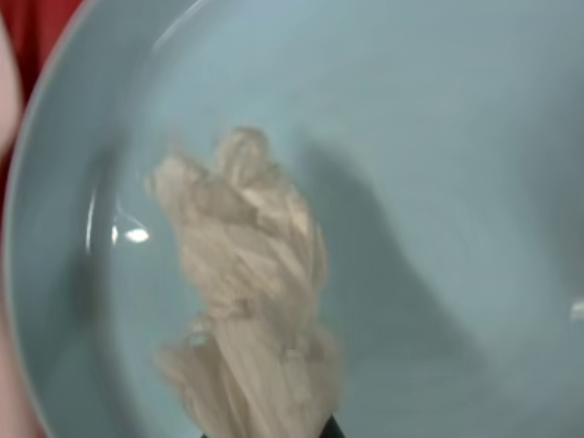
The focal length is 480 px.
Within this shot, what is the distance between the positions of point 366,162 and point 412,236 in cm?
1.9

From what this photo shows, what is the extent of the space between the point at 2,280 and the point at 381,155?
94 mm

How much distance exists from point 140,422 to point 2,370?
0.116 feet

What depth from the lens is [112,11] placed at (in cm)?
9.5

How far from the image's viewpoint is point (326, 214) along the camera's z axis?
0.109 metres

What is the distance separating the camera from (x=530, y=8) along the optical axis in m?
0.103

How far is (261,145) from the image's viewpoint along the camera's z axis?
109mm

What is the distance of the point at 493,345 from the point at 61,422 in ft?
0.334

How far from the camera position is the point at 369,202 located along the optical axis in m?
0.108

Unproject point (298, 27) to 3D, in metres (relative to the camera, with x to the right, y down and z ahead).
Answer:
(0.001, -0.042, 0.106)

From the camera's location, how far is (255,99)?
108 mm

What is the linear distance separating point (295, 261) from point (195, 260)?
0.073ft

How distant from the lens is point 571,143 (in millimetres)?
106

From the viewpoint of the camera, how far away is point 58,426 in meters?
0.108

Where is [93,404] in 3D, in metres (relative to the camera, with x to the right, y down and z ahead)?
(-0.048, 0.045, 0.111)

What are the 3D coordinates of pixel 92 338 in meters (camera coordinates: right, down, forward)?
(-0.048, 0.029, 0.111)

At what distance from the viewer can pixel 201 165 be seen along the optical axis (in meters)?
0.109

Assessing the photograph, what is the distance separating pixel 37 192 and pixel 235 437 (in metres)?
0.067
